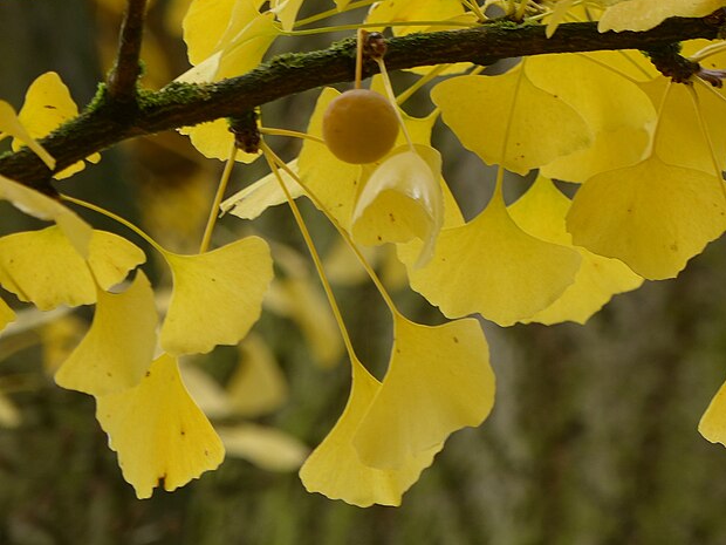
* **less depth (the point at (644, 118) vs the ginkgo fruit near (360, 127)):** the ginkgo fruit near (360, 127)
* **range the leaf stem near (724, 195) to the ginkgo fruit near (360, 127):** 0.140 meters
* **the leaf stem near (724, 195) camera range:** 0.550 meters
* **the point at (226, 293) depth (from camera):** 0.557 meters
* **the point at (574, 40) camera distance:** 0.517 meters
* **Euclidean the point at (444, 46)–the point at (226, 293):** 0.118 meters
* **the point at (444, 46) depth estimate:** 0.524 meters
